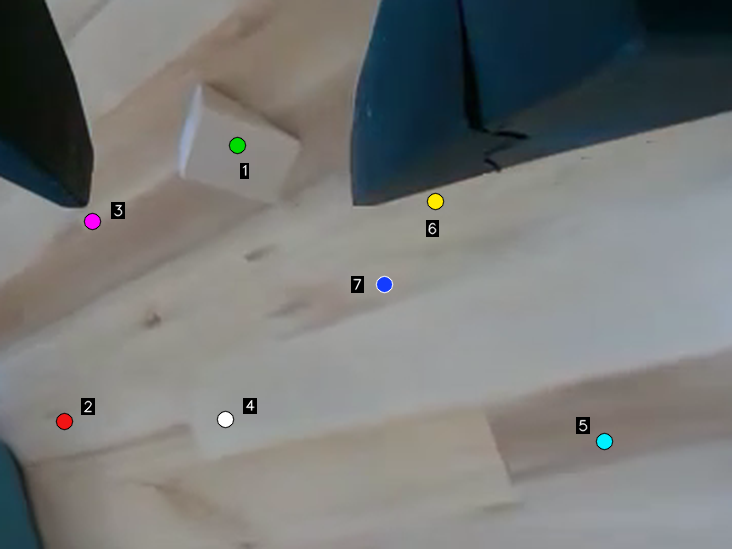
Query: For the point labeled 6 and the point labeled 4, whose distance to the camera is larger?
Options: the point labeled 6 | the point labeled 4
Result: the point labeled 4
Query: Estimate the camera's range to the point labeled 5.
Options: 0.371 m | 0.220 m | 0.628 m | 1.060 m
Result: 0.220 m
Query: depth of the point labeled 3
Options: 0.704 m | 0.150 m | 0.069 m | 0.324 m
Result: 0.324 m
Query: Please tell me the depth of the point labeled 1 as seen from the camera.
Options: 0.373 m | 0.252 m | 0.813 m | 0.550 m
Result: 0.252 m
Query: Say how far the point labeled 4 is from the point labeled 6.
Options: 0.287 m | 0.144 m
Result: 0.144 m
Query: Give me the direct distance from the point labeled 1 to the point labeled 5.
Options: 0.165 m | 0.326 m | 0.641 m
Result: 0.165 m
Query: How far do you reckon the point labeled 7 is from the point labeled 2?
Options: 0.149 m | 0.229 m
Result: 0.229 m
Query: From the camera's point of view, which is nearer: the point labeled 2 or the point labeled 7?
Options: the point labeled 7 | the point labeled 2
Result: the point labeled 7
